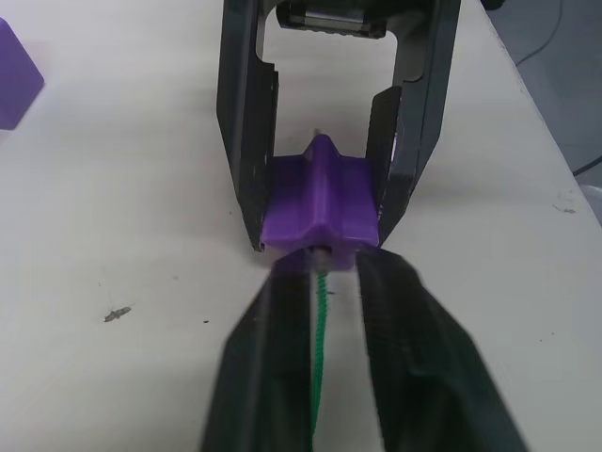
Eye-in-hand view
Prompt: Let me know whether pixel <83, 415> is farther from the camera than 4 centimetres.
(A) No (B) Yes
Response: (B) Yes

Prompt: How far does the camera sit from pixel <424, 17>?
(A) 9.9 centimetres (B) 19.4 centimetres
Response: (A) 9.9 centimetres

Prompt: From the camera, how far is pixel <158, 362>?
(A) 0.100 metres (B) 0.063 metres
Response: (A) 0.100 metres

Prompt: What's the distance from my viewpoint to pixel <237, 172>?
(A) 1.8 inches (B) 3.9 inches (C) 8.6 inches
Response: (B) 3.9 inches

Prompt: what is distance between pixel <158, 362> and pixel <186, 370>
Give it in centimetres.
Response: 0.8 centimetres

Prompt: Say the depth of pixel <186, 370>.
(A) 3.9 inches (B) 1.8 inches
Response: (A) 3.9 inches

